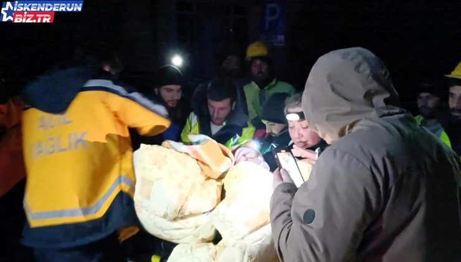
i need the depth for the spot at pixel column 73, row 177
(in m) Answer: It's roughly 2.677 metres from the lens.
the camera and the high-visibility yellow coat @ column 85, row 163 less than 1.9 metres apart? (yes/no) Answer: No.
